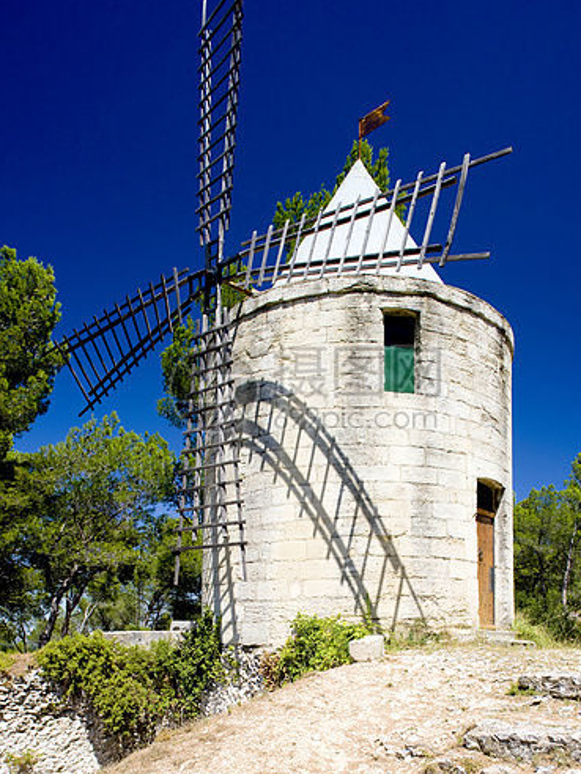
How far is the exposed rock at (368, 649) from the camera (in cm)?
780.5
